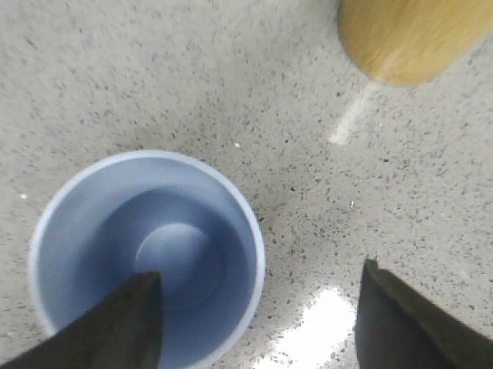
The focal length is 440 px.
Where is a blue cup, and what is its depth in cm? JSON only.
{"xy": [143, 210], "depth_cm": 21.8}
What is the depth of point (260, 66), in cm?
27.6
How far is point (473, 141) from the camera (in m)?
0.282
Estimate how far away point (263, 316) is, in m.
0.253
